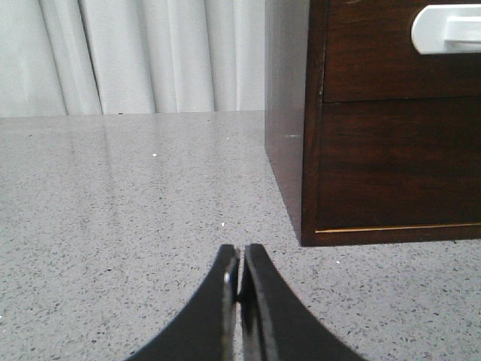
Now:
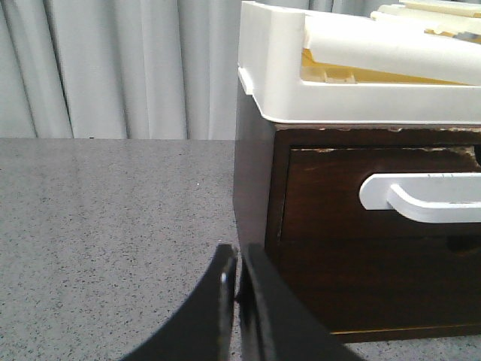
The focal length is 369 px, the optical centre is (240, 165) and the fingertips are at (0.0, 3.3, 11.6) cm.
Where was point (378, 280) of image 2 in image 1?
[438, 156]
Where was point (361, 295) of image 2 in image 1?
[419, 176]
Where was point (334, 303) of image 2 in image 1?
[387, 187]
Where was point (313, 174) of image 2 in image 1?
[356, 9]
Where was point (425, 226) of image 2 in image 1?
out of view
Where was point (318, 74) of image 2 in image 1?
out of view
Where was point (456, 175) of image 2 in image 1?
out of view
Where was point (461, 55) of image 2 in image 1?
out of view
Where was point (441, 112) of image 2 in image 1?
out of view
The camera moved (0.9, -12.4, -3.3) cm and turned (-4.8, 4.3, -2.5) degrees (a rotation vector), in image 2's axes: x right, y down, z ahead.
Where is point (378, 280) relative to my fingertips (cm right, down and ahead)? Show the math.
In image 1: (438, 156)
Lens distortion: small
Without the rotation = (438, 156) rotated by (4.8, -4.3, 2.5) degrees = (405, 134)
Shift in y = 134 - 280 = -146 px
Pixels from centre = 134 - 165 = -31 px
Depth = (focal length × move down - pixels from centre × move ahead) / shift = (369 × (-12.4) - (-31) × (-3.3)) / (-146) = (-4575.6 - 102.3) / (-146) = -4677.9 / (-146) = 32.0 cm
Right of the camera ≈ 11.8 cm
Down from the camera ≈ 9.9 cm
Offset = (right, down, depth) - fingertips = (11.8, 9.9, 32.0) - (0.0, 3.3, 11.6) = (11.8, 6.6, 20.4) cm
Between the fingers? no
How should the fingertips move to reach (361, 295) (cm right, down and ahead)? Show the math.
In image 1: (419, 176)
Lens distortion: small
Without the rotation = (419, 176) rotated by (4.8, -4.3, 2.5) degrees = (386, 152)
Shift in y = 152 - 295 = -143 px
Pixels from centre = 152 - 165 = -13 px
Depth = (focal length × move down - pixels from centre × move ahead) / shift = (369 × (-12.4) - (-13) × (-3.3)) / (-143) = (-4575.6 - 42.9) / (-143) = -4618.5 / (-143) = 32.3 cm
Right of the camera ≈ 10.5 cm
Down from the camera ≈ 11.2 cm
Offset = (right, down, depth) - fingertips = (10.5, 11.2, 32.3) - (0.0, 3.3, 11.6) = (10.5, 7.9, 20.7) cm
Between the fingers? no
